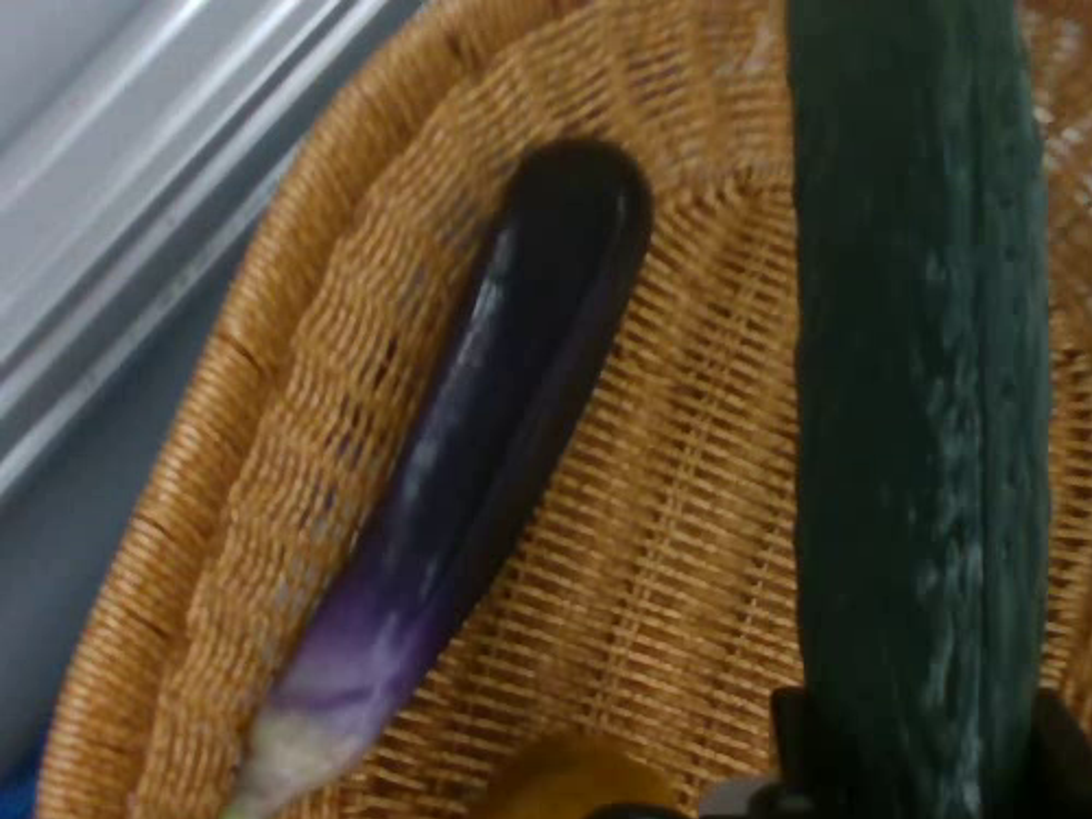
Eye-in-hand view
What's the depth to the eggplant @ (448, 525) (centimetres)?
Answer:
Maybe 34.5 cm.
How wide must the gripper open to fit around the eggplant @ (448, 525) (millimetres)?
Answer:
Probably around 36 mm.
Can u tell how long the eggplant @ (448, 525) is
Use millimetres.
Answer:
Probably 191 mm.
